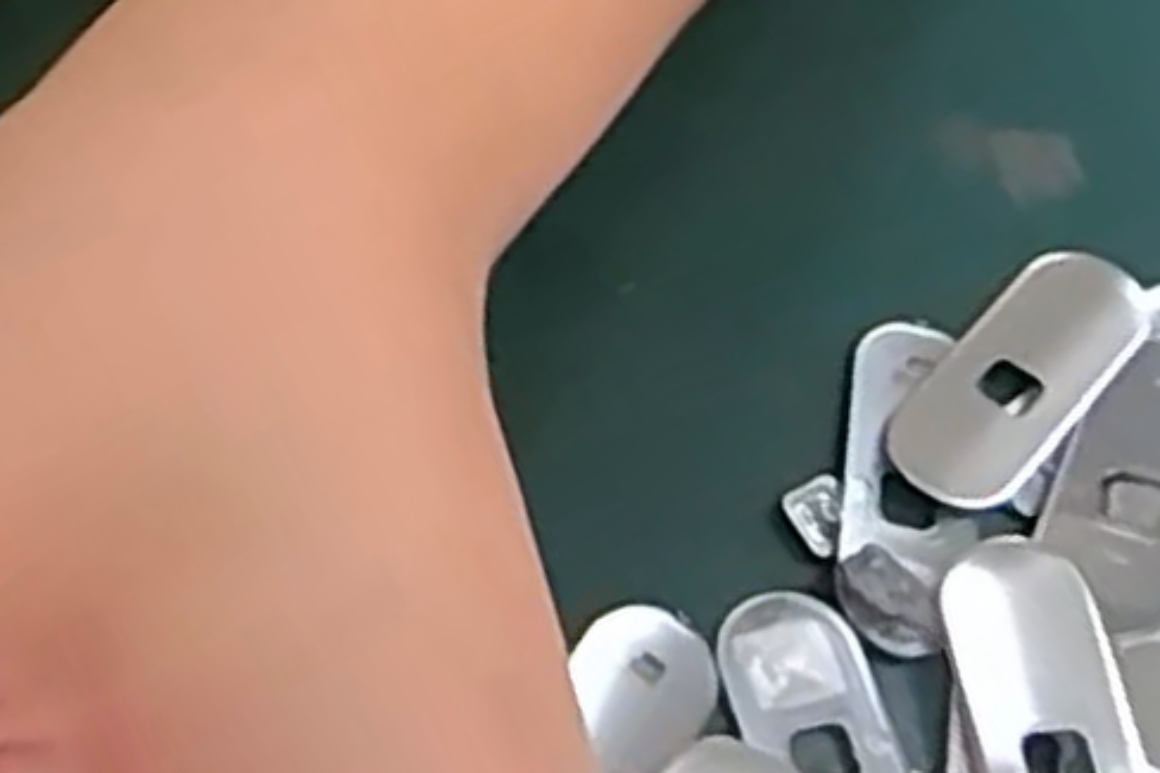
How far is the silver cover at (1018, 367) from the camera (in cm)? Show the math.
Opposite edges: (1121, 268), (921, 494)
True size ≈ 4.4 cm
Size in the image = sqrt((1121 - 921)^2 + (494 - 268)^2) = 302 px
Focal length ≈ 1540 px
Distance from the camera = focal length * true size / size in the image = 1540 * 4.4 / 302 = 22.4 cm
